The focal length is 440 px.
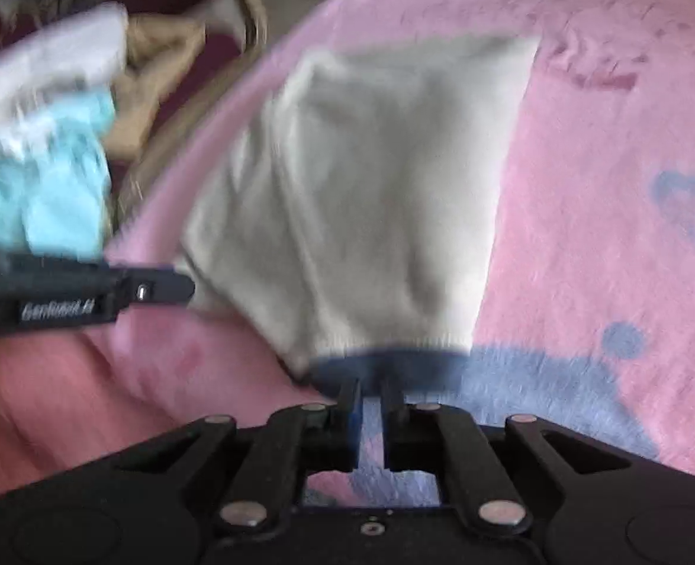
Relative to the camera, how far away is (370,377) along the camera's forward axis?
17.8 cm

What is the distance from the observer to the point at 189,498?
6.3 centimetres

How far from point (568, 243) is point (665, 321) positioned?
6.2cm

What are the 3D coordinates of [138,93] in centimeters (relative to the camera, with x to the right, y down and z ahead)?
(-23.0, -20.4, 41.2)

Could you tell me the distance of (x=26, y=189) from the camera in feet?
1.182

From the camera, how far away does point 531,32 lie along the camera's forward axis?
1.027 ft

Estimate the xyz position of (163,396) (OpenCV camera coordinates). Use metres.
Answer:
(-0.107, 0.065, 0.235)

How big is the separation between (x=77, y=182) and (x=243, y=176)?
0.216 metres

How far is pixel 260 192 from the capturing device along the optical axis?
26.3cm

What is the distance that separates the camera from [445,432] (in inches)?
3.38

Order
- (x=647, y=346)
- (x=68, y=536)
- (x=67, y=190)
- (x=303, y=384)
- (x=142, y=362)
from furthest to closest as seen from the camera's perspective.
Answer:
(x=67, y=190), (x=142, y=362), (x=303, y=384), (x=647, y=346), (x=68, y=536)

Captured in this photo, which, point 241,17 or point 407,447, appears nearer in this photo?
point 407,447

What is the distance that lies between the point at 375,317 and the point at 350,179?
8.4 cm

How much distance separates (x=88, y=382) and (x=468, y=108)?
29.8cm

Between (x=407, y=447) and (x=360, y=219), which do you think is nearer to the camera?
(x=407, y=447)

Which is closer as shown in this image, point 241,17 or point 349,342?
point 349,342

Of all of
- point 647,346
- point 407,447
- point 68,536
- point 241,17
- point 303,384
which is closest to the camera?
point 68,536

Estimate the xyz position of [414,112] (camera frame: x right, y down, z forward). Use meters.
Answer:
(0.037, -0.096, 0.235)

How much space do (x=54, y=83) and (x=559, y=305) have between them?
46.9cm

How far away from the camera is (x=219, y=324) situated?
247mm

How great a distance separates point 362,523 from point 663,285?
180mm

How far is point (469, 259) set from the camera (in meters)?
0.186

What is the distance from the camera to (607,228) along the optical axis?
19.0 centimetres
